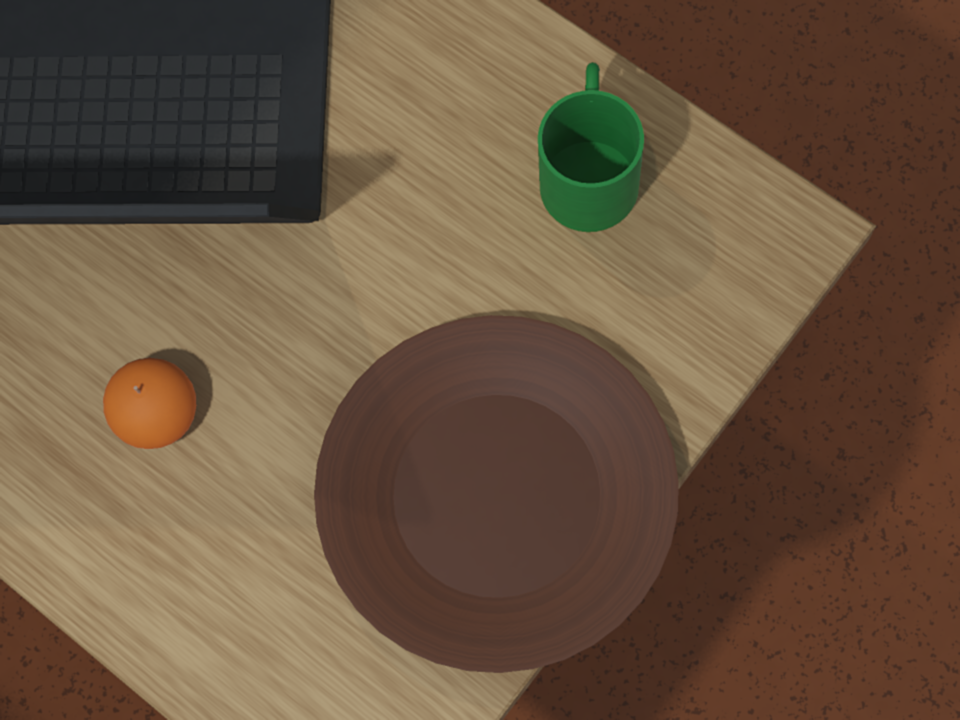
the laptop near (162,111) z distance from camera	1.22 m
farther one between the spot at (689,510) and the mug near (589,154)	The spot at (689,510)
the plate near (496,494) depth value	1.13 m
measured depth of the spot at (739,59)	1.98 m
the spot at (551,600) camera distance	1.10 m
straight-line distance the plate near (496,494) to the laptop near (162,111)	0.39 m
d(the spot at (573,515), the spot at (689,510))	0.73 m
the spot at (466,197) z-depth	1.20 m
